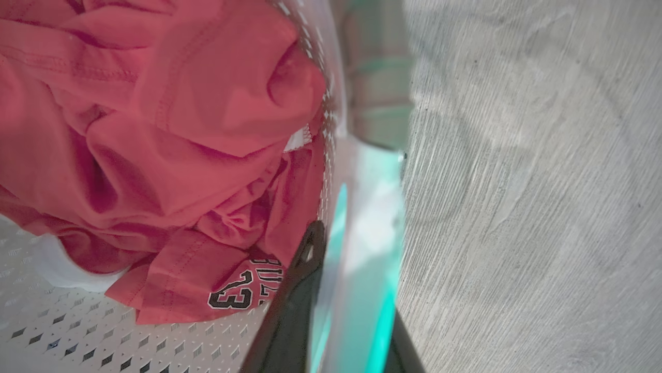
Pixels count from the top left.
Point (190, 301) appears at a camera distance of 19 centimetres.
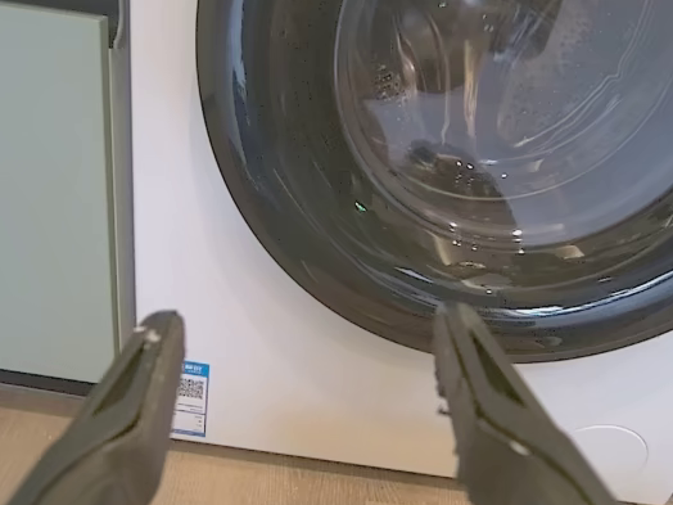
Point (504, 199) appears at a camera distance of 53 centimetres.
